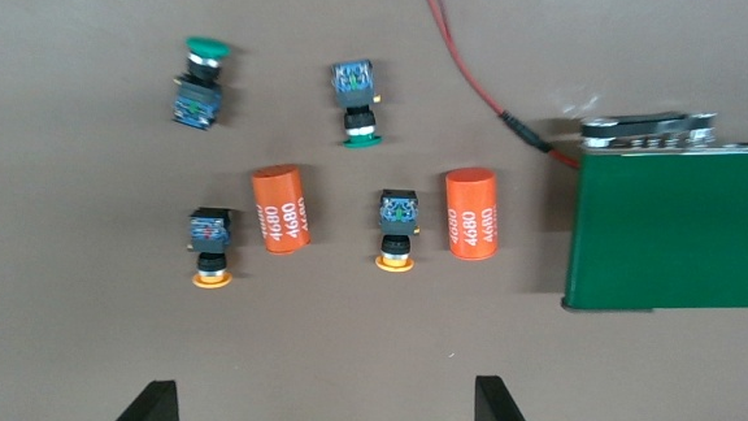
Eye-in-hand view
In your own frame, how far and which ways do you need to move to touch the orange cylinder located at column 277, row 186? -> The move is 6.9 cm left, 4.7 cm up and 31.2 cm forward.
